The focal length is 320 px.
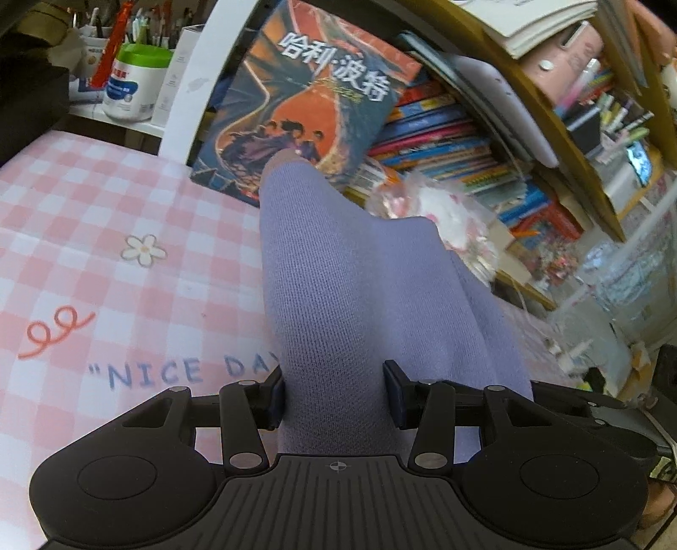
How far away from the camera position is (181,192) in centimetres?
29.1

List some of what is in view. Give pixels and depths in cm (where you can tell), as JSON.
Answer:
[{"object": "lavender knit garment", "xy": [359, 304]}, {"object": "pink checked table mat", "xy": [105, 254], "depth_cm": 19.8}, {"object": "white jar", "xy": [127, 80], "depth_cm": 26.6}]

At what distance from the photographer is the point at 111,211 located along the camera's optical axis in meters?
0.22

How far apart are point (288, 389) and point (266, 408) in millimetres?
22

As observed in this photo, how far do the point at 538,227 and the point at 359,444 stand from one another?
674 millimetres

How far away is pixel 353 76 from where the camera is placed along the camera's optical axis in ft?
0.89

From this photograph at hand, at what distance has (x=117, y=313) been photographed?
17.8 cm

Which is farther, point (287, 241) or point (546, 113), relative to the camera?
point (546, 113)

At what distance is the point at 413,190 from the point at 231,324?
0.827ft

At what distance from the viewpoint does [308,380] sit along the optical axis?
12.0 centimetres

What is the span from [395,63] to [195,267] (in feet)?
0.93

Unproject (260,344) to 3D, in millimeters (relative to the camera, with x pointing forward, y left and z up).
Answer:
(232, 59, -40)

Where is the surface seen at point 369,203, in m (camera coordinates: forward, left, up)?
(0.398, -0.038, 0.114)

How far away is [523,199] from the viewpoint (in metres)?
0.55

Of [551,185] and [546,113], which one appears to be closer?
[546,113]

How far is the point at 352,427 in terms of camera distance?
4.65 inches

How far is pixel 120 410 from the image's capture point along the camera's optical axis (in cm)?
14.2

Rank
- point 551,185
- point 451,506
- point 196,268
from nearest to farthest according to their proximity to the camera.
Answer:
1. point 451,506
2. point 196,268
3. point 551,185
